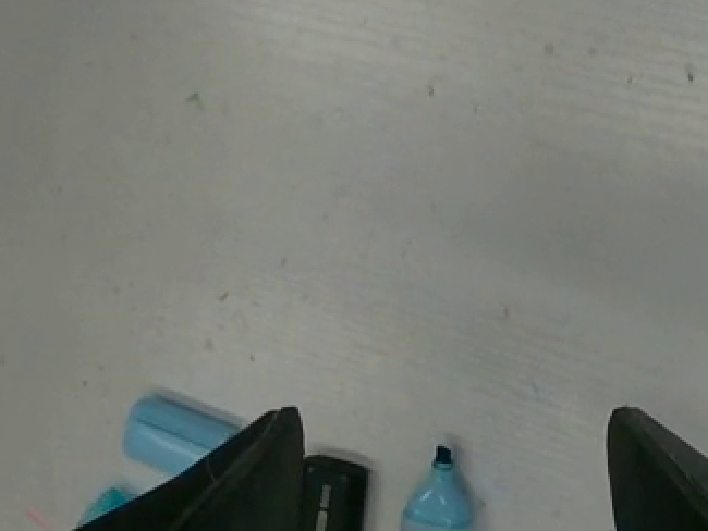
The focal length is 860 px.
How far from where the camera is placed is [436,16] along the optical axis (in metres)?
0.275

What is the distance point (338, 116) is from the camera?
0.953ft

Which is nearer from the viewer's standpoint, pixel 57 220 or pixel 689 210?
pixel 689 210

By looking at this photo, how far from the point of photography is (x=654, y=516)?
11.0 centimetres

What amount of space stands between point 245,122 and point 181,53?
34 millimetres

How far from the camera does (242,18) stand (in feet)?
0.983

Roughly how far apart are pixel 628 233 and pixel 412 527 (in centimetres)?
11.9

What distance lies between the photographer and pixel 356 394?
0.299 metres

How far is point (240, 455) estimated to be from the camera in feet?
0.405

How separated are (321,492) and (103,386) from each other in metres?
0.098

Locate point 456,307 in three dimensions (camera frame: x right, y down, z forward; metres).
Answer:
(0.034, 0.014, 0.282)

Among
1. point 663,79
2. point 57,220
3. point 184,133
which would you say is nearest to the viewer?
point 663,79

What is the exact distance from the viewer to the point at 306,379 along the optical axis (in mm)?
305

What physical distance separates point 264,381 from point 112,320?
0.213 feet

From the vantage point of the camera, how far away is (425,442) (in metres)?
0.291

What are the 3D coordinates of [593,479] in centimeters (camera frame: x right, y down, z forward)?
(7.8, 7.0, 27.1)

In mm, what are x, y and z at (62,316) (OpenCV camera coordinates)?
(-110, 19, 340)

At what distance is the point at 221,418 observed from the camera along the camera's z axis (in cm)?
31.9

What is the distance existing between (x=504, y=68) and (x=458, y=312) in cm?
8.0

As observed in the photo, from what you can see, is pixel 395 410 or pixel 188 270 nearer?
pixel 395 410

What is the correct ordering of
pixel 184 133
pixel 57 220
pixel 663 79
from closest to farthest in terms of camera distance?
pixel 663 79 < pixel 184 133 < pixel 57 220

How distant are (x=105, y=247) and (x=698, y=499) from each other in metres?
0.269
